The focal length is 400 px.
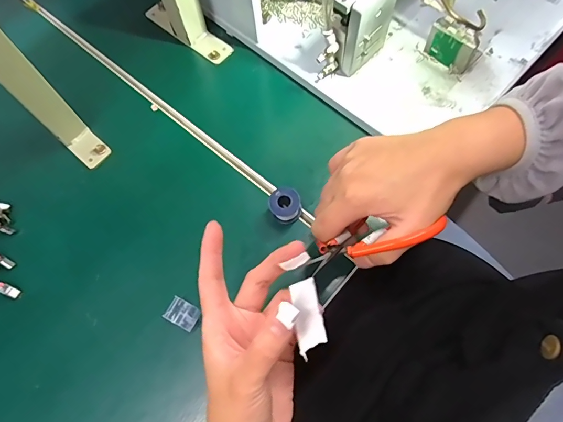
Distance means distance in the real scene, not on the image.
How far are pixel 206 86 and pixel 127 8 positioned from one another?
30.4cm

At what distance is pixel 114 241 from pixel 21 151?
0.167m

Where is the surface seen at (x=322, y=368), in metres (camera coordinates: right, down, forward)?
(0.055, 0.210, 0.537)

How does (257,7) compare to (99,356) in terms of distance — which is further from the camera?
(257,7)

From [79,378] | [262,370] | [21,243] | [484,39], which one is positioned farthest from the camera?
[484,39]

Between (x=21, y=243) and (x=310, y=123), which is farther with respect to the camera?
(x=310, y=123)

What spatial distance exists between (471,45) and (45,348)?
0.496 m

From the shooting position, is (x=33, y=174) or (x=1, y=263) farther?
(x=33, y=174)

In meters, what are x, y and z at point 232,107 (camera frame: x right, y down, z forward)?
(-0.062, -0.131, 0.509)

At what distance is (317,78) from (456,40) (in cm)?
14.4

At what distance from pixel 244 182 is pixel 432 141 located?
0.195 m

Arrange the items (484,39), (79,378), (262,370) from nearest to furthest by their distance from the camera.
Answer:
1. (262,370)
2. (79,378)
3. (484,39)

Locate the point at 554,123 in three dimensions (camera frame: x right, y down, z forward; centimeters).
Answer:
(18.0, -5.8, 26.6)

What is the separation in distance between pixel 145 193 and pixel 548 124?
35.4 centimetres

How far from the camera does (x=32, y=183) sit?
42.5 centimetres

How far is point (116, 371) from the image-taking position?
35.2cm

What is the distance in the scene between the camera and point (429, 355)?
498 millimetres

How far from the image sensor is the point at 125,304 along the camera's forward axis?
1.229 ft

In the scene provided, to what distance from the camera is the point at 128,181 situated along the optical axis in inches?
16.66

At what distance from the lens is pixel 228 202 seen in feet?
1.341

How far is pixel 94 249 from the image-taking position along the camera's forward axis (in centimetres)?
39.6

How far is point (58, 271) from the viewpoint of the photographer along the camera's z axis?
1.267 feet

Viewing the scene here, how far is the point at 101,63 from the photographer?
481 mm
